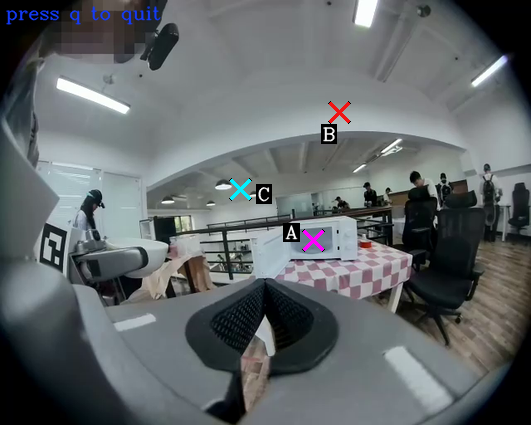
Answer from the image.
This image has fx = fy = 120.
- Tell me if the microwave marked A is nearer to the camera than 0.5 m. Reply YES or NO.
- NO
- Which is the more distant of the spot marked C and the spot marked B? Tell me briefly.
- Farther: the spot marked C
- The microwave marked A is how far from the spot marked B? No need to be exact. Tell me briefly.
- Roughly 1.9 m in a straight line.
